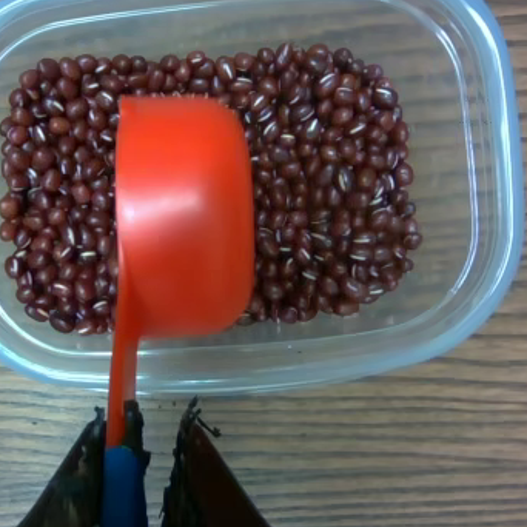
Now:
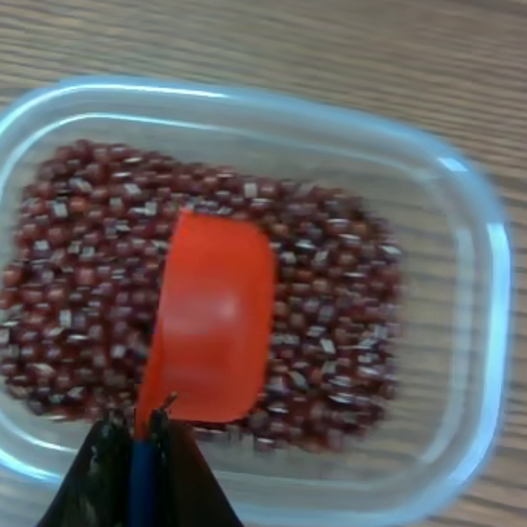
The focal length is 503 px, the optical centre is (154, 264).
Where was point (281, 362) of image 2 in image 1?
[297, 235]
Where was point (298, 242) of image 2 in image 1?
[291, 117]
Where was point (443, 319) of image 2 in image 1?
[459, 164]
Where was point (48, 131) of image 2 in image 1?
[6, 56]
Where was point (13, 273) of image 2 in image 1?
[7, 204]
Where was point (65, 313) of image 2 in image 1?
[68, 233]
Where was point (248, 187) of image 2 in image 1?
[224, 68]
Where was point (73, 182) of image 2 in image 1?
[46, 105]
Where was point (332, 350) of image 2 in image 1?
[345, 213]
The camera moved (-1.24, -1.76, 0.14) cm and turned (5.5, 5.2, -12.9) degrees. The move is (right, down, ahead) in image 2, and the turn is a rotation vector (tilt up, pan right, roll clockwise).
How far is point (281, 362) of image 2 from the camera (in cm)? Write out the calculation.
In image 1: (297, 235)
Lens distortion: small
Without the rotation = (297, 235) rotated by (-5.5, -5.2, 12.9) degrees = (247, 310)
Shift in y = 310 - 362 = -52 px
Pixels from centre = 310 - 264 = 46 px
Depth = (focal length * move down - pixels from centre * move ahead) / shift = (503 * (-1.76) - 46 * 0.14) / (-52) = (-885.28 - 6.44) / (-52) = -891.72 / (-52) = 17.1 cm
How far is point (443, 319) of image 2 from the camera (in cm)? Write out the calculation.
In image 1: (459, 164)
Lens distortion: small
Without the rotation = (459, 164) rotated by (-5.5, -5.2, 12.9) degrees = (406, 278)
Shift in y = 278 - 319 = -41 px
Pixels from centre = 278 - 264 = 14 px
Depth = (focal length * move down - pixels from centre * move ahead) / shift = (503 * (-1.76) - 14 * 0.14) / (-41) = (-885.28 - 1.96) / (-41) = -887.24 / (-41) = 21.6 cm
